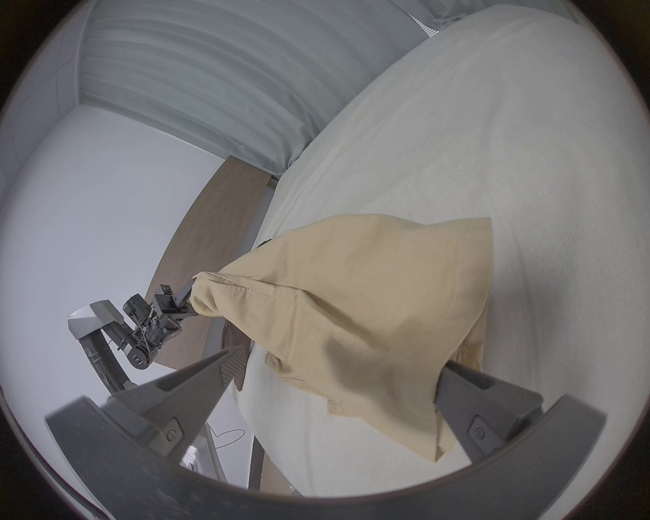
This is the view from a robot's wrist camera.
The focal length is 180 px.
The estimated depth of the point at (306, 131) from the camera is 101 centimetres.
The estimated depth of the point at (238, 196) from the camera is 115 centimetres.
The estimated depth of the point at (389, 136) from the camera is 31 centimetres.
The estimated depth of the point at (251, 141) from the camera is 110 centimetres.
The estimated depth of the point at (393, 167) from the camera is 26 centimetres.
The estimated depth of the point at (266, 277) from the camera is 24 centimetres.
